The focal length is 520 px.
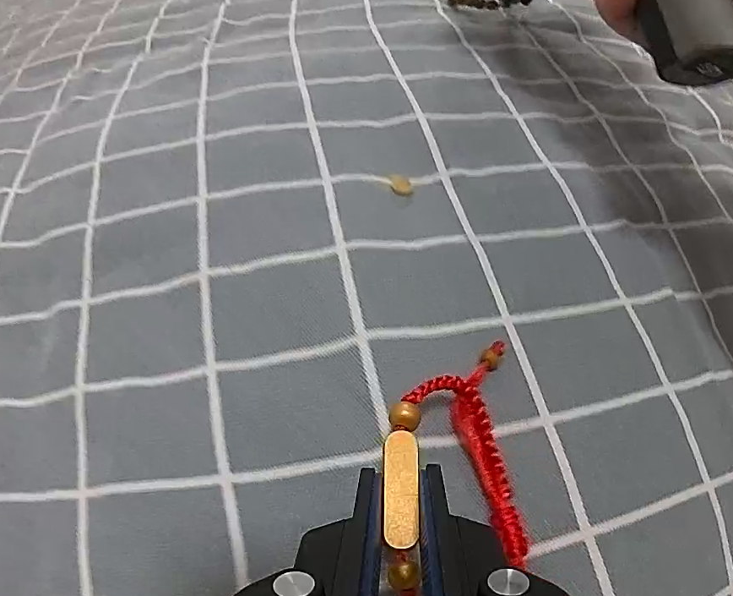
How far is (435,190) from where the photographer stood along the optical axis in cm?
20.5

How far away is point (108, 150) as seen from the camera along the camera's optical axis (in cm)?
22.0

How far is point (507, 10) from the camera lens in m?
0.327

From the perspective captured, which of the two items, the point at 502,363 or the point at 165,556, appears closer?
the point at 165,556

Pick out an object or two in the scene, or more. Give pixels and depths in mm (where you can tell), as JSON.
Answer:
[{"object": "grey checked bedspread", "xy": [147, 281], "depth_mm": 181}, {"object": "red braided bracelet", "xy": [476, 434]}]

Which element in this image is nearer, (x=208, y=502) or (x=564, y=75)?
(x=208, y=502)

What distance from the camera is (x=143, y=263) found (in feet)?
0.607

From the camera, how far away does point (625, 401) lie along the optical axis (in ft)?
0.505

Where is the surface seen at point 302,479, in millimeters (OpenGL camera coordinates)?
(-18, -51, -139)

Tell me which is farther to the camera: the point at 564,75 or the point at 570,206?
the point at 564,75

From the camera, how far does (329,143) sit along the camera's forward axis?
0.719 ft

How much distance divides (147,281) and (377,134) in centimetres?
11.6

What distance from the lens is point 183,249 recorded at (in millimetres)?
188

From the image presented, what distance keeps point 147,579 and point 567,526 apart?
122 mm

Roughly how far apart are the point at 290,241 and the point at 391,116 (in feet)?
0.284

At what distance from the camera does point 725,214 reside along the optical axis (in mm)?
217

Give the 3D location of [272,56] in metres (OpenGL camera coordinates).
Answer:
(-0.053, 0.136, -0.267)

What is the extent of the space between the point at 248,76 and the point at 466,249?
155mm
